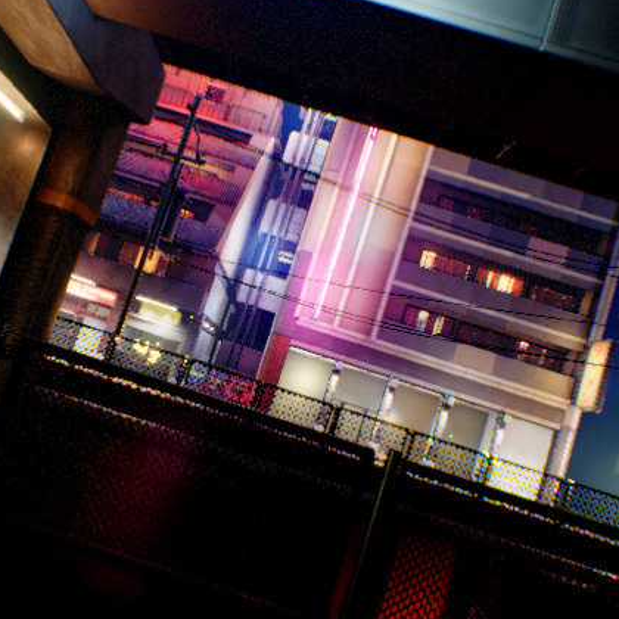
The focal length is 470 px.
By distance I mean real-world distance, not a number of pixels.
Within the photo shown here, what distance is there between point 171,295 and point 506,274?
58.2 feet

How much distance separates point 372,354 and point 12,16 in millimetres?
19612

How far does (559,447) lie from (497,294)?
816cm

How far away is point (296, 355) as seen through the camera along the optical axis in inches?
1229

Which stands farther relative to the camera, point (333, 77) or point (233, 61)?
point (233, 61)

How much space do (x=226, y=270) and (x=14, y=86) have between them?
17706 mm

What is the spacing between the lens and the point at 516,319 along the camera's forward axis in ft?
81.4

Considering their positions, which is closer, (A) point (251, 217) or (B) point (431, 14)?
(B) point (431, 14)

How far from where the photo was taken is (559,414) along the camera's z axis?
2459 cm

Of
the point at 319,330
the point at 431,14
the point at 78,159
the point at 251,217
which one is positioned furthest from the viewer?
the point at 251,217

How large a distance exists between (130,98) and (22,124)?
256 centimetres

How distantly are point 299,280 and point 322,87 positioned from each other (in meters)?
13.0

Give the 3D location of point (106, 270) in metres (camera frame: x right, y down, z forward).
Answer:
(-10.07, -1.92, 22.61)

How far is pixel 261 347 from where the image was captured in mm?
35477

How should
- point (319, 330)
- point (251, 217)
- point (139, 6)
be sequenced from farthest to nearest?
point (251, 217) > point (319, 330) > point (139, 6)

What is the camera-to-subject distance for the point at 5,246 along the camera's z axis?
1016 centimetres

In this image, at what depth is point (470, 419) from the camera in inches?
1249

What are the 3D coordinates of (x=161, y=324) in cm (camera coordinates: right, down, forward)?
(-757, 81, 2329)

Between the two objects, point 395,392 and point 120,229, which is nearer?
point 120,229

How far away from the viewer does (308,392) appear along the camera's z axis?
30989 mm

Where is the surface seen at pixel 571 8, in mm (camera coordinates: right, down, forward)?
(3499, -4063, 7021)

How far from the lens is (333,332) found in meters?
24.0

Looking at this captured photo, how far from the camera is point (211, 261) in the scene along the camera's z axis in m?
23.2
